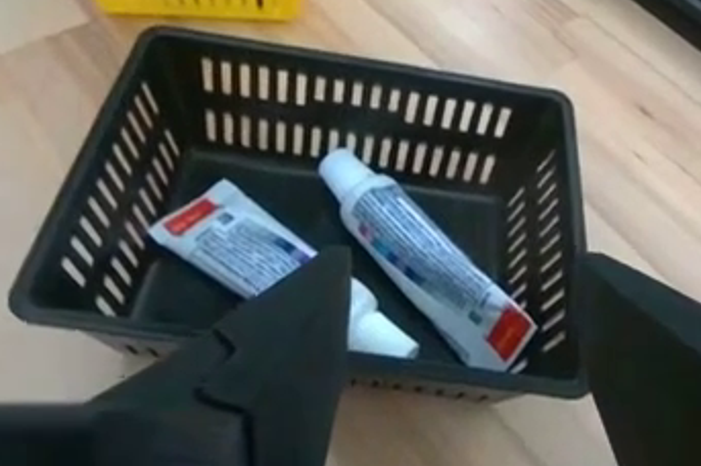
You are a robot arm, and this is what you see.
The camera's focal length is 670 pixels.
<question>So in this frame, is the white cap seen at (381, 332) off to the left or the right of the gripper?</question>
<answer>Left.</answer>
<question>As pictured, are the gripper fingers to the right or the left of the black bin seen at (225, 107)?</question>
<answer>Right.</answer>
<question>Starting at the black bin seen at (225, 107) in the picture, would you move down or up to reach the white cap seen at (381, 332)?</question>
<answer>Down.</answer>
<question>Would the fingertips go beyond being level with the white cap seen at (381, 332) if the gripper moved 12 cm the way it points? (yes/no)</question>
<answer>Yes.</answer>
